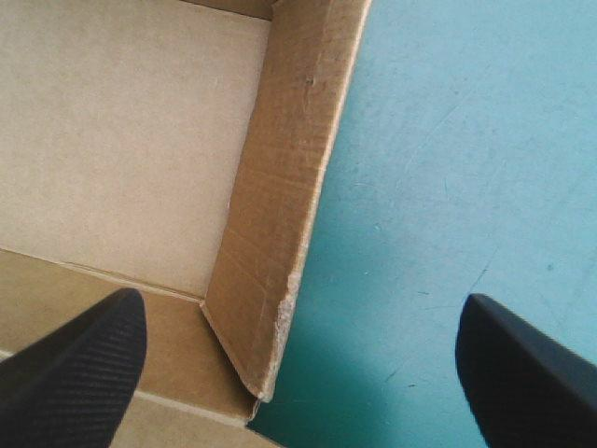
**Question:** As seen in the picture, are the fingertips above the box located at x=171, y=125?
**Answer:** no

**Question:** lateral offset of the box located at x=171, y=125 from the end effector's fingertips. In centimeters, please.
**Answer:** left: 8.0

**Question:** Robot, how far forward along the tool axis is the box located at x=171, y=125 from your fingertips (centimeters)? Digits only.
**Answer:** 18.0

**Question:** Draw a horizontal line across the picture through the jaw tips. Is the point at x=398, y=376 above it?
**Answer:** no

